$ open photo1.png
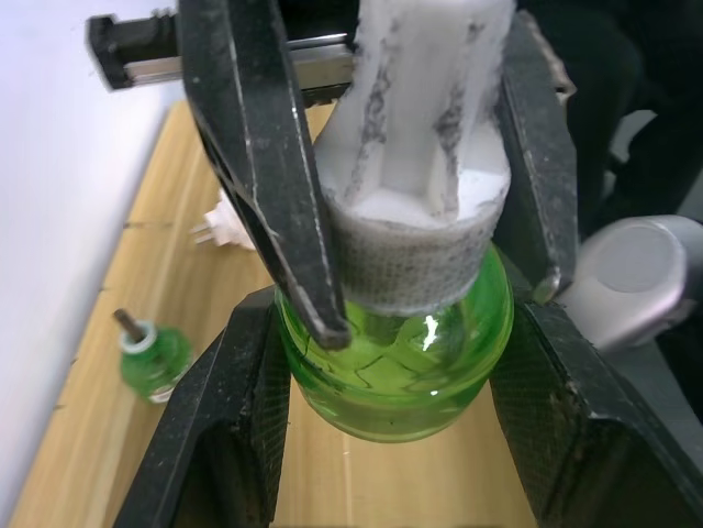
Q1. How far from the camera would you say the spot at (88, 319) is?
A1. ~340 millimetres

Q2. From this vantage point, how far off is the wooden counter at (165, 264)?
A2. ~363 millimetres

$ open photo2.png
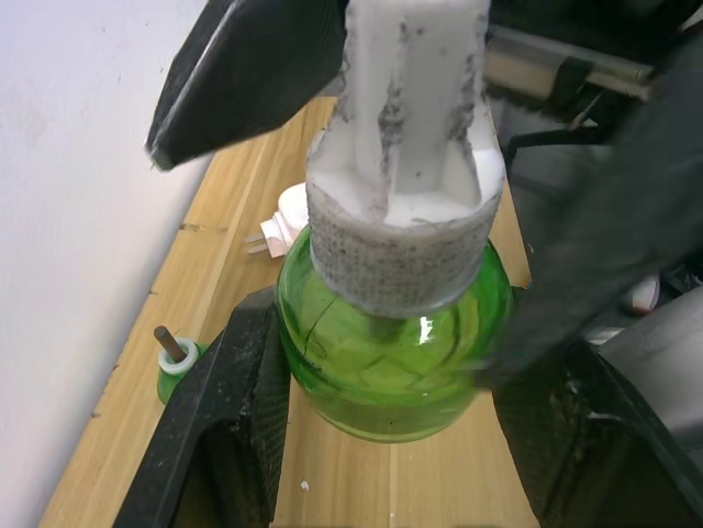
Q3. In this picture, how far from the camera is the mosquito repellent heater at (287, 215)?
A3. ~319 millimetres

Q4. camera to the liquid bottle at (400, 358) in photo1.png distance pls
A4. ~67 millimetres

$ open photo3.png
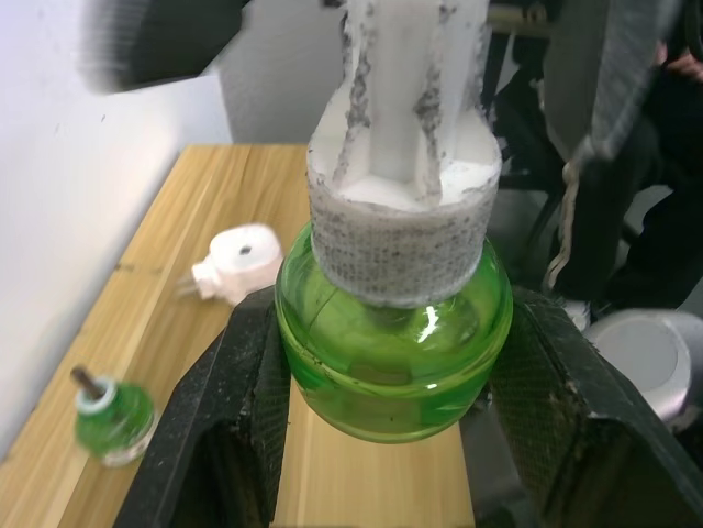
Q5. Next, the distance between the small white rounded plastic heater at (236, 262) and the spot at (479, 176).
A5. ~297 millimetres

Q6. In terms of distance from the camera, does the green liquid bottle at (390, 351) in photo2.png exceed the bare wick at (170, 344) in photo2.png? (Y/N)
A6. N

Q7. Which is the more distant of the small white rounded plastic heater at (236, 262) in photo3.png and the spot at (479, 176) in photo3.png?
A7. the small white rounded plastic heater at (236, 262) in photo3.png

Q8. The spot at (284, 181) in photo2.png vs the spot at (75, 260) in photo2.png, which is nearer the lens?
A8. the spot at (75, 260) in photo2.png

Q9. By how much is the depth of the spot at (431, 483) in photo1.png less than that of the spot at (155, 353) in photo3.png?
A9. 76 millimetres

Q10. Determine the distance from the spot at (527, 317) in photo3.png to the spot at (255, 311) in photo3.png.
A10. ~47 millimetres

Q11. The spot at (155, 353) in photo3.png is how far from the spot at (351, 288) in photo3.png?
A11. ~308 millimetres

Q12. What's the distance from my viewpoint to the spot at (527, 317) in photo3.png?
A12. ~73 millimetres

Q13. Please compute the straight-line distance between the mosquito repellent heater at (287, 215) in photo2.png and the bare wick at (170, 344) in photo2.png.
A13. ~129 millimetres

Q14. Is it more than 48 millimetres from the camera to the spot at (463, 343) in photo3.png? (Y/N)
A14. Y

